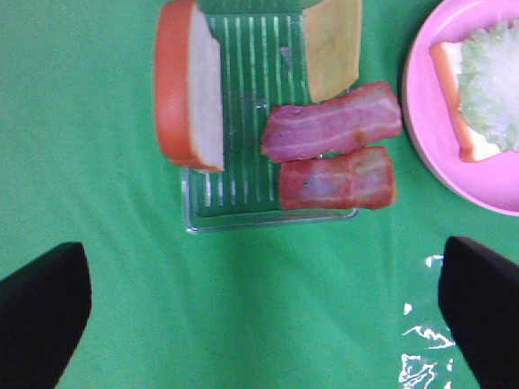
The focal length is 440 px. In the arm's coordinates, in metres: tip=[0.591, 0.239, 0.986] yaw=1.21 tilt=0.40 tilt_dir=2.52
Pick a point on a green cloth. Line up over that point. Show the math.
Green cloth: at (325, 304)
Where the gripper would land: (225, 199)
Gap right in the picture ≈ 0.086 m
Gap up in the picture ≈ -0.088 m
Picture right, in the arm's axes = (cos(yaw), sin(yaw)) = (cos(1.21), sin(1.21)) = (0.353, 0.936)
Picture up, in the arm's axes = (-sin(yaw), cos(yaw)) = (-0.936, 0.353)
Move = gap right × picture right + gap up × picture up = 0.086 × (0.353, 0.936) + (-0.088) × (-0.936, 0.353) = (0.113, 0.049) m
Goal = tip + move = (0.591, 0.239) + (0.113, 0.049) = (0.704, 0.288) m
Distance to move = √(0.113² + 0.049²) = 0.123 m
Lined up already (within 0.02 m)? 0.123 ≥ 0.02, so no
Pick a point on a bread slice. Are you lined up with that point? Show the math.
Bread slice: at (188, 53)
Where the gripper would land: (225, 199)
Gap right in the picture ≈ -0.028 m
Gap up in the picture ≈ 0.091 m
Picture right, in the arm's axes = (cos(yaw), sin(yaw)) = (cos(1.21), sin(1.21)) = (0.353, 0.936)
Picture up, in the arm's axes = (-sin(yaw), cos(yaw)) = (-0.936, 0.353)
Move = gap right × picture right + gap up × picture up = -0.028 × (0.353, 0.936) + 0.091 × (-0.936, 0.353) = (-0.095, 0.006) m
Goal = tip + move = (0.591, 0.239) + (-0.095, 0.006) = (0.496, 0.245) m
Distance to move = √((-0.095)² + 0.006²) = 0.095 m
Lined up (within 0.02 m)? 0.095 ≥ 0.02, so no
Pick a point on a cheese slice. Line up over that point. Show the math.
Cheese slice: at (333, 21)
Where the gripper would land: (225, 199)
Gap right in the picture ≈ 0.081 m
Gap up in the picture ≈ 0.145 m
Picture right, in the arm's axes = (cos(yaw), sin(yaw)) = (cos(1.21), sin(1.21)) = (0.353, 0.936)
Picture up, in the arm's axes = (-sin(yaw), cos(yaw)) = (-0.936, 0.353)
Move = gap right × picture right + gap up × picture up = 0.081 × (0.353, 0.936) + 0.145 × (-0.936, 0.353) = (-0.107, 0.127) m
Goal = tip + move = (0.591, 0.239) + (-0.107, 0.127) = (0.484, 0.366) m
Distance to move = √((-0.107)² + 0.127²) = 0.166 m
Lined up already (within 0.02 m)? 0.166 ≥ 0.02, so no
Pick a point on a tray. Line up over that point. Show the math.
Tray: at (253, 6)
Where the gripper would land: (225, 199)
Gap right in the picture ≈ 0.021 m
Gap up in the picture ≈ 0.166 m
Picture right, in the arm's axes = (cos(yaw), sin(yaw)) = (cos(1.21), sin(1.21)) = (0.353, 0.936)
Picture up, in the arm's axes = (-sin(yaw), cos(yaw)) = (-0.936, 0.353)
Move = gap right × picture right + gap up × picture up = 0.021 × (0.353, 0.936) + 0.166 × (-0.936, 0.353) = (-0.148, 0.078) m
Goal = tip + move = (0.591, 0.239) + (-0.148, 0.078) = (0.443, 0.317) m
Distance to move = √((-0.148)² + 0.078²) = 0.167 m
Lined up already (within 0.02 m)? 0.167 ≥ 0.02, so no
